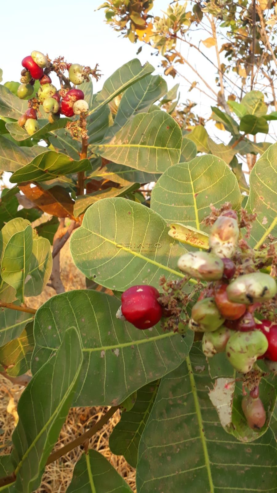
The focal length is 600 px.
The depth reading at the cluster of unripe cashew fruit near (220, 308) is 37.9cm.
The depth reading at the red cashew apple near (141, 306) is 43.2cm.
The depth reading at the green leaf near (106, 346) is 51.2cm.
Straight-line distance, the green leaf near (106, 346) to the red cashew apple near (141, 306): 9.5cm.
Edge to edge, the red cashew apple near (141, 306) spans 3.0cm.
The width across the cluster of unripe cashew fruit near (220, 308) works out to 9.3cm.
